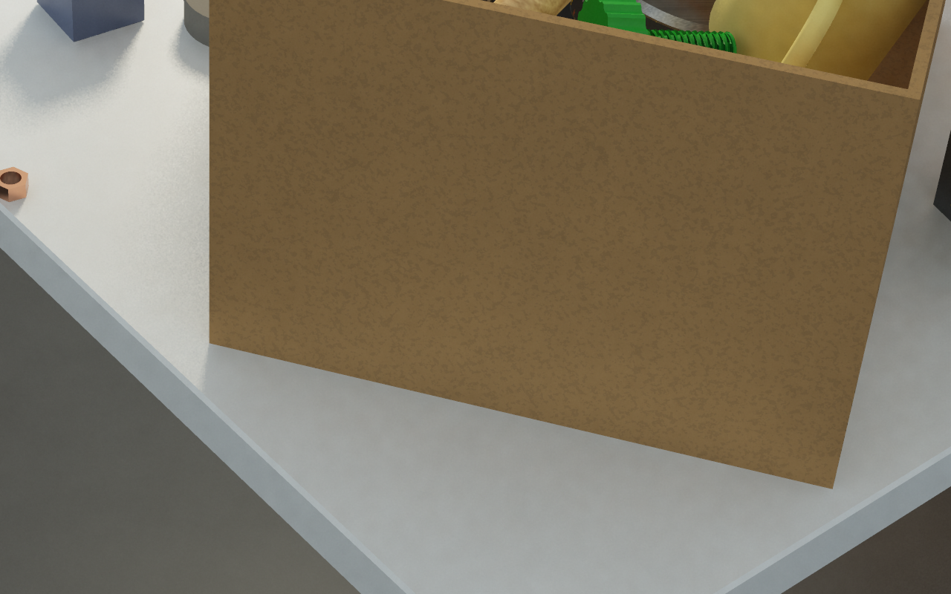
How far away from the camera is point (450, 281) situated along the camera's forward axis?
114.7cm

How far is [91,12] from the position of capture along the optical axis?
1381 millimetres

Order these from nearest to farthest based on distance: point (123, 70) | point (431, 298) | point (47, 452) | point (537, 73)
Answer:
point (537, 73) < point (431, 298) < point (123, 70) < point (47, 452)

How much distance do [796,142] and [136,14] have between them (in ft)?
1.580

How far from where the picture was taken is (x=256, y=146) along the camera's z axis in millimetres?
1128

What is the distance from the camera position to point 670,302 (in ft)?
3.678

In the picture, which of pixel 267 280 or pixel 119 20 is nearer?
pixel 267 280

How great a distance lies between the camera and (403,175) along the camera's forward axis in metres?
1.116

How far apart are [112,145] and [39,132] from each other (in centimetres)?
3.9

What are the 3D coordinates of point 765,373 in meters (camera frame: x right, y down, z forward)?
(0.129, 0.034, 1.132)

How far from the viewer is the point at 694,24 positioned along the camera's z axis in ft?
4.130

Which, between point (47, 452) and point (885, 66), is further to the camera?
point (47, 452)

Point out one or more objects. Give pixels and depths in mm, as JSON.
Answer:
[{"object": "nut", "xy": [13, 184], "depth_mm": 1278}]

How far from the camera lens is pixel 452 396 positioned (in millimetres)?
1191

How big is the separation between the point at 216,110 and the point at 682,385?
242mm

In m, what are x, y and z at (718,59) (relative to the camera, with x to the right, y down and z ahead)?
(0.098, -0.096, 1.035)

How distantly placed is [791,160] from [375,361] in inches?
9.38

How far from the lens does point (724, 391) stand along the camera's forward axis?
3.757 ft
